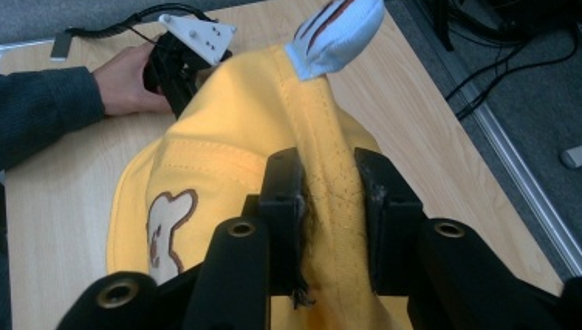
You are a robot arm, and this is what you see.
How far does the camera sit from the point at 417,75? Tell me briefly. 53.2 centimeters from the camera.
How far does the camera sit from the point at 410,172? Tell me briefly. 46.0 centimeters from the camera.
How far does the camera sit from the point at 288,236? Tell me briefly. 8.0 centimeters from the camera.
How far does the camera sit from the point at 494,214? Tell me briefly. 44.9 centimeters from the camera.
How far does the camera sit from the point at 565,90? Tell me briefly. 138.6 centimeters from the camera.
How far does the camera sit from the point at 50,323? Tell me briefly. 34.7 centimeters from the camera.
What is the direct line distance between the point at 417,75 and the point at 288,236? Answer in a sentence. It's about 51.9 centimeters.
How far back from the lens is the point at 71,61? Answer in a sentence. The camera is 47.8 centimeters from the point at 71,61.
